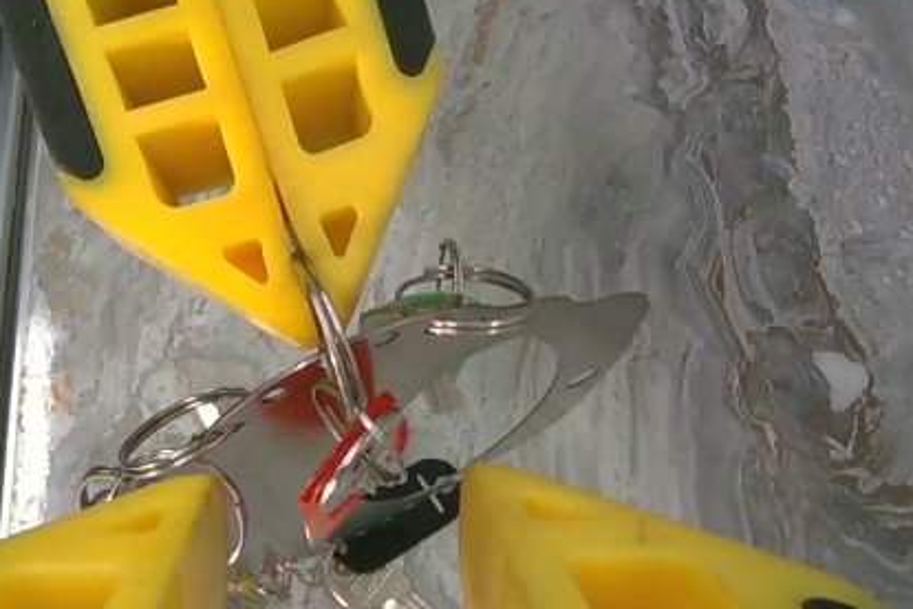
How far forward must the end effector still travel before its fingertips draw even with the red tag at (x=371, y=433) in inches? Leave out the unit.
0.9
